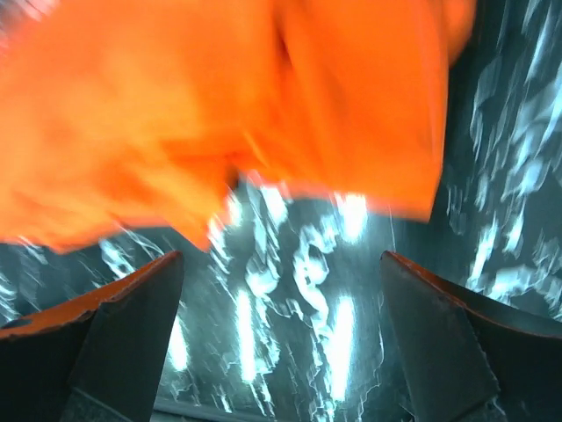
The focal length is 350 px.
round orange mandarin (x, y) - Not visible.
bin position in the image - No bin in view.
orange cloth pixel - <220, 105>
